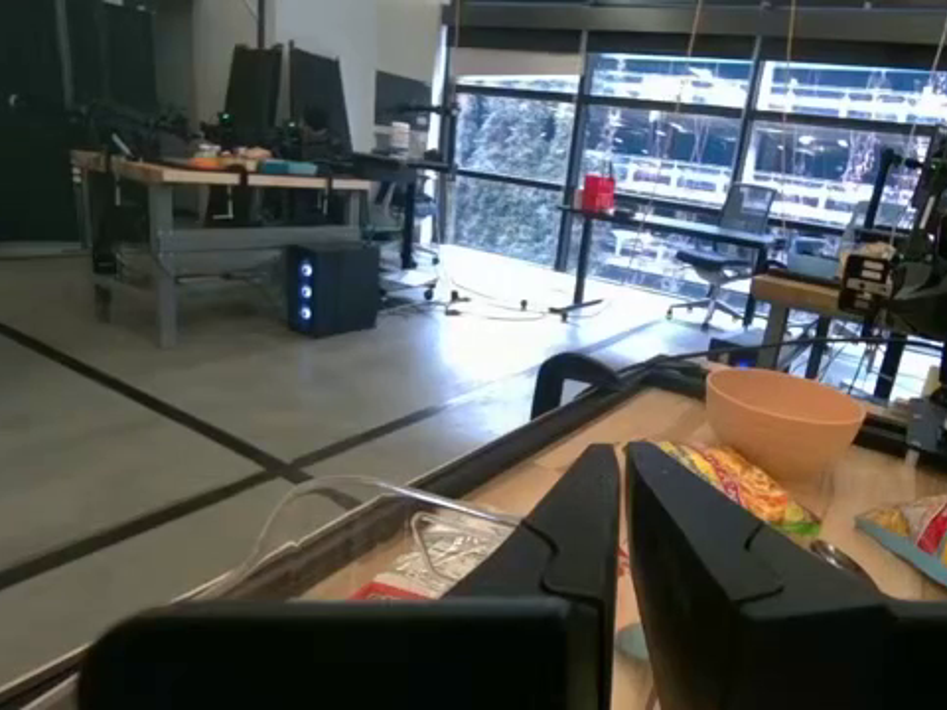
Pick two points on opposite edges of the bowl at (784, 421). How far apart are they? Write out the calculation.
True size ≈ 13.6 cm
Edges: (706, 384), (842, 452)
Size in the image = √((842 - 706)² + (452 - 384)²) = 152 px
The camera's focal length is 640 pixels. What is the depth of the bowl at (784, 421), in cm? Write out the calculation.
Depth = focal length · true size / size in the image = 640 · 13.6 / 152 = 57.3 cm
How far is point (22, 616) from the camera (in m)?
1.450
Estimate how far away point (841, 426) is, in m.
0.558
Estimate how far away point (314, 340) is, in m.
3.679
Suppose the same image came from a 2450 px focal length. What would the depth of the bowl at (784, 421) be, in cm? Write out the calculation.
Depth = focal length · true size / size in the image = 2450 · 13.6 / 152 = 219.2 cm
